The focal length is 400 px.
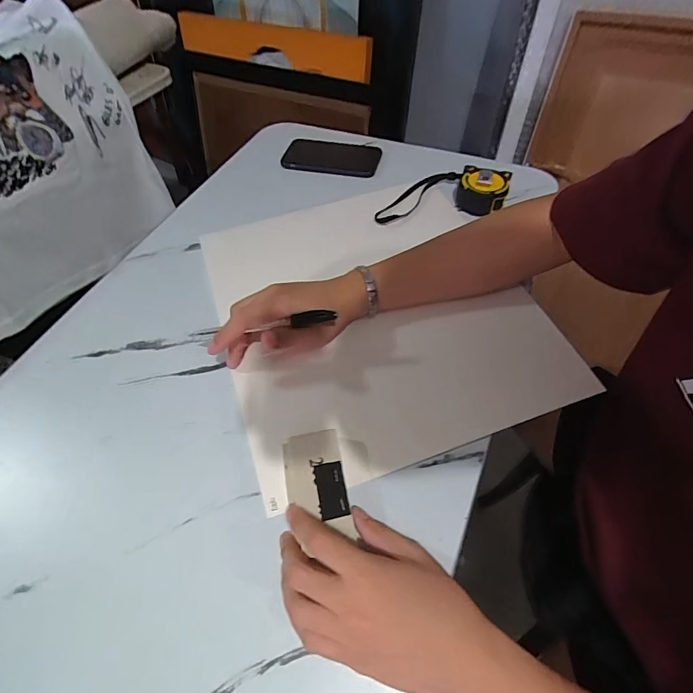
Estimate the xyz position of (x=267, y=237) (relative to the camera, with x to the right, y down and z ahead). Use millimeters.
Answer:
(-105, -141, 539)

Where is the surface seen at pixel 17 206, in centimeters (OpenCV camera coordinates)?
(-43.0, -17.9, 53.8)

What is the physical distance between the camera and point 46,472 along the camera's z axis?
366 mm

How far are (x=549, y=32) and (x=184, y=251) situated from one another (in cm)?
78.7

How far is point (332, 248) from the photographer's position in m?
0.527

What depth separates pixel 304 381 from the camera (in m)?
0.411

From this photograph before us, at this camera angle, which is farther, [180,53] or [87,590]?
[180,53]

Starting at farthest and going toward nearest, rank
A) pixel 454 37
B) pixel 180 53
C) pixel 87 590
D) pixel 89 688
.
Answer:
1. pixel 180 53
2. pixel 454 37
3. pixel 87 590
4. pixel 89 688

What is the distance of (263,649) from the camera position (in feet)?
0.916

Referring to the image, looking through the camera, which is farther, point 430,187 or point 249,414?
point 430,187

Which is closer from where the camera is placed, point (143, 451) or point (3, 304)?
point (143, 451)

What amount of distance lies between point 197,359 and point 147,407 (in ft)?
0.225

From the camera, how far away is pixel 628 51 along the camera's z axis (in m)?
0.781

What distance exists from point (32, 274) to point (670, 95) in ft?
3.779

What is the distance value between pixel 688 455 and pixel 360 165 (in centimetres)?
54.8

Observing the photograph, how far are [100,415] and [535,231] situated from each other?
47.6 centimetres

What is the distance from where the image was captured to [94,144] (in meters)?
0.600

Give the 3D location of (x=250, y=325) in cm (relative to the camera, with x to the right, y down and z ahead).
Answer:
(-9.0, -1.7, 37.5)

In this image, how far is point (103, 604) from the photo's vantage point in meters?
0.306

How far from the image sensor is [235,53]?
1.194 metres

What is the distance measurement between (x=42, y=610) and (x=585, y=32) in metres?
1.125

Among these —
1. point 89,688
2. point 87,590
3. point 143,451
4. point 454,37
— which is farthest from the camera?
point 454,37

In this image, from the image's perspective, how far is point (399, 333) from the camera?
0.439 metres
